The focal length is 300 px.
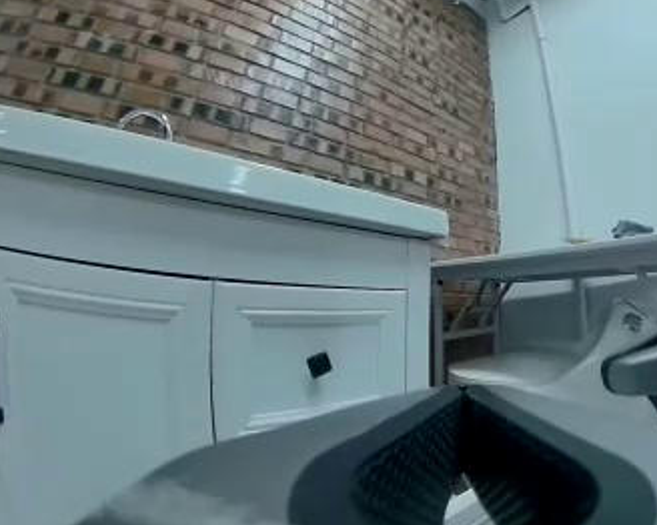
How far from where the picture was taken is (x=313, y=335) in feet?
1.465

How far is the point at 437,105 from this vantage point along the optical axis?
1.116 metres

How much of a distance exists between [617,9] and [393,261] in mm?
1541

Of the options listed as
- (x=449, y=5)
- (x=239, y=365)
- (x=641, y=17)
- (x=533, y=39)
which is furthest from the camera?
(x=449, y=5)

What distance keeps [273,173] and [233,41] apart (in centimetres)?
74.9

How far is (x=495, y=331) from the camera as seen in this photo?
3.518ft

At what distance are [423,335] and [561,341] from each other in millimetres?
776

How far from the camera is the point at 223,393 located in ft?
1.316

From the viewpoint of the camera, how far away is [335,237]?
18.22 inches

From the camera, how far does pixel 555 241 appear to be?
94.9cm

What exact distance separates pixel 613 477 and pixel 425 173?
114.9 centimetres

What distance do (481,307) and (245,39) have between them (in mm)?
1243

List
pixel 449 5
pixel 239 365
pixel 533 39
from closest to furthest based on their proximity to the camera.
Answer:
pixel 239 365, pixel 533 39, pixel 449 5

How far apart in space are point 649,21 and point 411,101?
1.111m

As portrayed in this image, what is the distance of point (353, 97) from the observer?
976mm

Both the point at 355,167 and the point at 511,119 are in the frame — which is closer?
the point at 355,167

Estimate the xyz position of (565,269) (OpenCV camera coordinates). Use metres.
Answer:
(0.523, 0.029, 0.538)

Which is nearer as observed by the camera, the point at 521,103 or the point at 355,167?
the point at 355,167

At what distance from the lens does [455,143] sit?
1.137m

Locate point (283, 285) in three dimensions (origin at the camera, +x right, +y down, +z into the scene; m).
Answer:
(-0.062, 0.032, 0.438)

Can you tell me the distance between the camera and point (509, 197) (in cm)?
115.2

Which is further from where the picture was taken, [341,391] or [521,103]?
[521,103]

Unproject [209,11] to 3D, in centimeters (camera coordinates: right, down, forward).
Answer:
(-43.6, -74.6, 80.5)
